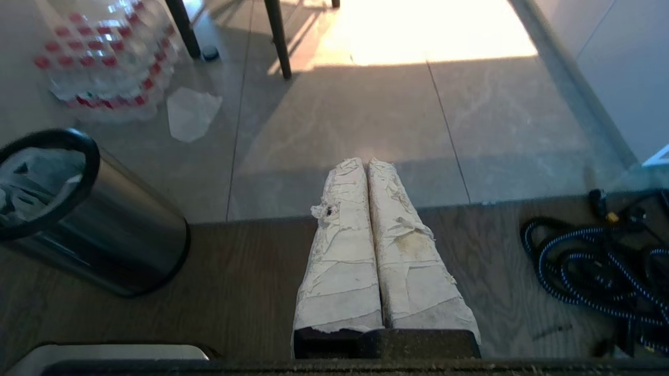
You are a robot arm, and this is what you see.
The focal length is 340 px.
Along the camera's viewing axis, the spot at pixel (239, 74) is 114.7cm out.
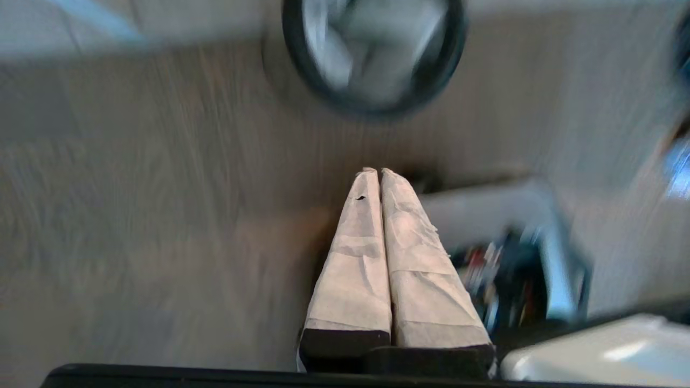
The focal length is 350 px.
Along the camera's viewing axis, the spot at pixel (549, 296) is 63.8cm out.
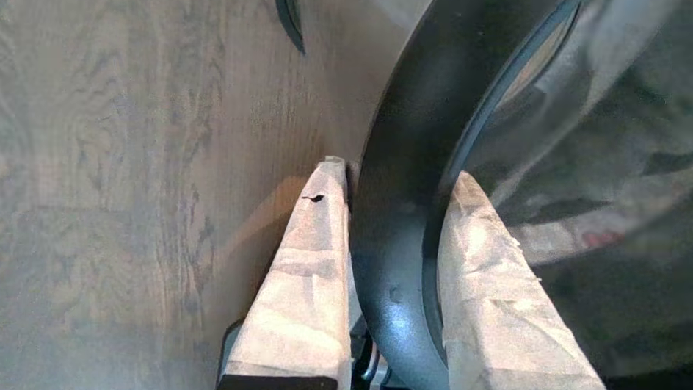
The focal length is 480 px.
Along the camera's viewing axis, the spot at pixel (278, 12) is 67.5cm out.
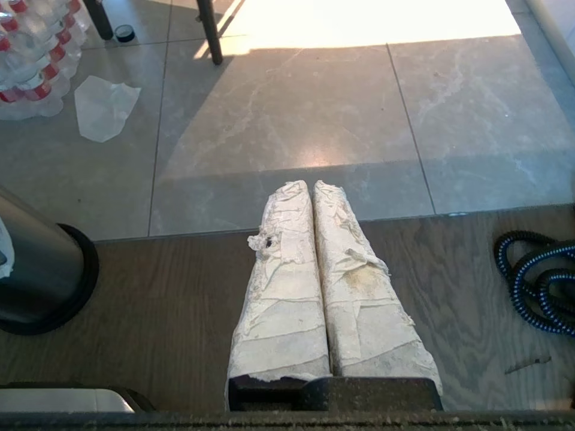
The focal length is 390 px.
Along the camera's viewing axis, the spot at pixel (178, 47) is 111.1cm out.
